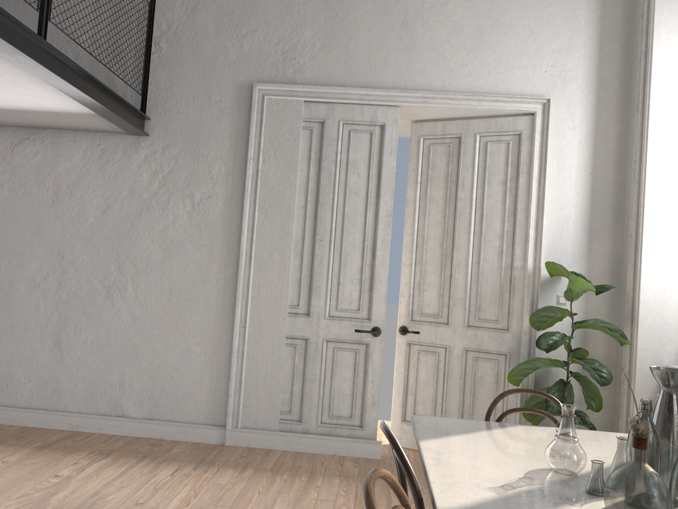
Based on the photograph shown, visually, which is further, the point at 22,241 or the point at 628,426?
the point at 22,241

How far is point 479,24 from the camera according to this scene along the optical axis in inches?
186

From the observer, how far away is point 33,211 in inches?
193

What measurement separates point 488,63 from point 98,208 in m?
3.40

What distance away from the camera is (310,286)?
476cm

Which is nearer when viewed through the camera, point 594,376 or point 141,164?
point 594,376

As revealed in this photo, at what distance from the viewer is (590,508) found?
162 cm

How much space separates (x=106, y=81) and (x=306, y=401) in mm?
3127

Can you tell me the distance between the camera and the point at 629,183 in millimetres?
4511

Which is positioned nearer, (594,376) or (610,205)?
(594,376)

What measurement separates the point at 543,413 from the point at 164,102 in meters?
3.81

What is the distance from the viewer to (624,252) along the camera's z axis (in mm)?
4522

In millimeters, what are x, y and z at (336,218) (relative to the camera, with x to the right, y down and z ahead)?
(-19, -335, 4773)

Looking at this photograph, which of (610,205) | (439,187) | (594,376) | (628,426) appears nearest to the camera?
(594,376)

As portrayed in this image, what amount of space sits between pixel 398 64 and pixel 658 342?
9.42 ft

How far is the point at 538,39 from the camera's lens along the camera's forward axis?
15.4ft

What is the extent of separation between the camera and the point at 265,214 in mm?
4777

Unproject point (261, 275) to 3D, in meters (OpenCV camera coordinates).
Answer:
(-0.63, 0.13, 4.75)

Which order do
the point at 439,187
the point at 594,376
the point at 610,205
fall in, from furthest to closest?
1. the point at 439,187
2. the point at 610,205
3. the point at 594,376

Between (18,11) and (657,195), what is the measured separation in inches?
210

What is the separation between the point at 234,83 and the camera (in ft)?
15.9

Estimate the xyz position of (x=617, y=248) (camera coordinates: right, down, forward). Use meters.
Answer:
(2.17, -0.08, 4.58)

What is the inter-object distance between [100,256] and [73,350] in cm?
80
